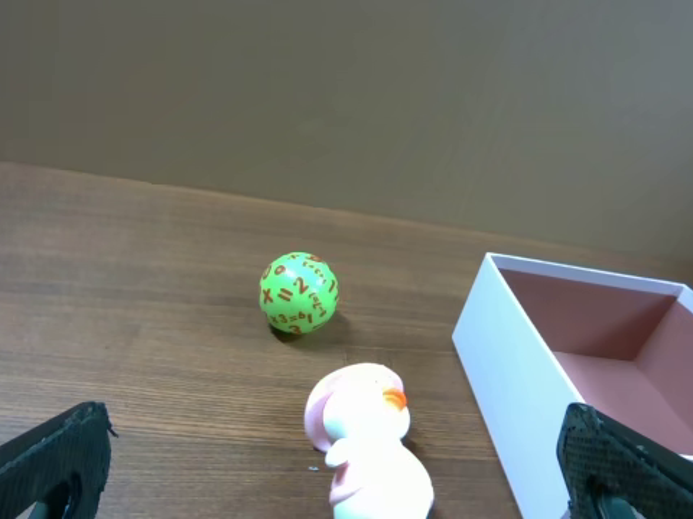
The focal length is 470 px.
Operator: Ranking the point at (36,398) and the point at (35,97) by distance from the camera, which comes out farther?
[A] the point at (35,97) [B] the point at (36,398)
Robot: A
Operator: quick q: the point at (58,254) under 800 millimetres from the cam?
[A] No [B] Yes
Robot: B
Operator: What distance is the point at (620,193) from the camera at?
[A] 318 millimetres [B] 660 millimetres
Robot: B
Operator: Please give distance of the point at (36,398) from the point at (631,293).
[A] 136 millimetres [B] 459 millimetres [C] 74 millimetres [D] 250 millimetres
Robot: B
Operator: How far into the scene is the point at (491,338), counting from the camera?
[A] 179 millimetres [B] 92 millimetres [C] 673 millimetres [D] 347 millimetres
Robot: D
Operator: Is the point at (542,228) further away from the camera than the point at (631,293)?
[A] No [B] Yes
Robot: B
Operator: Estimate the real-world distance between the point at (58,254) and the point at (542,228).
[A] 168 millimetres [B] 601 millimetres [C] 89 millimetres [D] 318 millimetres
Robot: B
